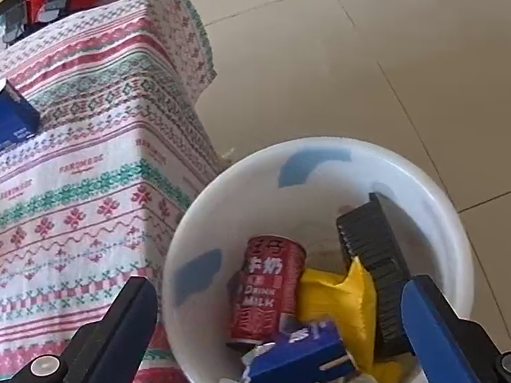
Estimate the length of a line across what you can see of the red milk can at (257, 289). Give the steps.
Actual size ≈ 4.4 cm
Endpoints: (235, 285), (296, 297)
Size in pixels = √((296 - 235)² + (297 - 285)²) = 62 px
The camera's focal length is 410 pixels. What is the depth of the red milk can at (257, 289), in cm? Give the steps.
Distance from the camera = focal length · actual size / size in pixels = 410 · 4.4 / 62 = 29.1 cm
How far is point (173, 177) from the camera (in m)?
0.331
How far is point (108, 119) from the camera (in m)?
0.325
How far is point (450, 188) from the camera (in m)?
0.565
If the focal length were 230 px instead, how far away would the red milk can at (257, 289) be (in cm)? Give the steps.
Distance from the camera = focal length · actual size / size in pixels = 230 · 4.4 / 62 = 16.3 cm
